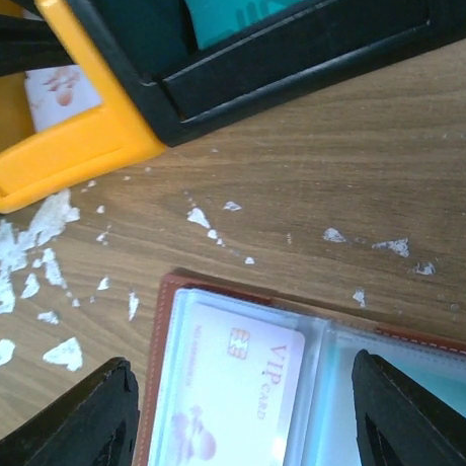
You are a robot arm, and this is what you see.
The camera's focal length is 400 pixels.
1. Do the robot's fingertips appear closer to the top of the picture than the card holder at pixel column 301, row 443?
Yes
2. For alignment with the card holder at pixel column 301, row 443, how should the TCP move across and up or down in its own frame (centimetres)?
2.1 right, then 6.1 down
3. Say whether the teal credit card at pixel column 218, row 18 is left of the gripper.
Yes
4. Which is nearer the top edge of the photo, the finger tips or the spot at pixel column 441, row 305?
The spot at pixel column 441, row 305
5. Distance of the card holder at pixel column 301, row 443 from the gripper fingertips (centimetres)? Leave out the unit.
7.0
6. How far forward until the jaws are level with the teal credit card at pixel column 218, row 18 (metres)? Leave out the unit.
0.131
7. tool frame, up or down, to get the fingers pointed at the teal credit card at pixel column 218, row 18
up
